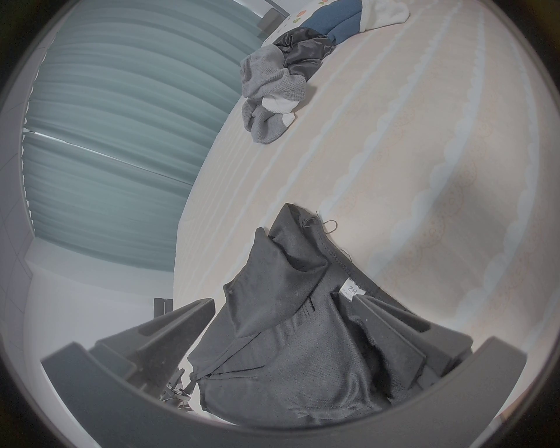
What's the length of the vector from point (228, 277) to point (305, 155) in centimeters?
Estimated: 25.2 cm.
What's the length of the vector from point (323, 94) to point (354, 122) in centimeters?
Estimated: 11.5 cm.
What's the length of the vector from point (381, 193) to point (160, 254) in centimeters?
Estimated: 253.9 cm.
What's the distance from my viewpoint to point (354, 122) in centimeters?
The depth is 14.5 cm.
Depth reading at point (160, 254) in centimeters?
The camera is 181.6 cm from point (160, 254).
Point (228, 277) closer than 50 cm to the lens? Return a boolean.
True
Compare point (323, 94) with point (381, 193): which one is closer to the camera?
I'd say point (381, 193).
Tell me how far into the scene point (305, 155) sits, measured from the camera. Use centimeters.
Somewhere near 19.4 cm.
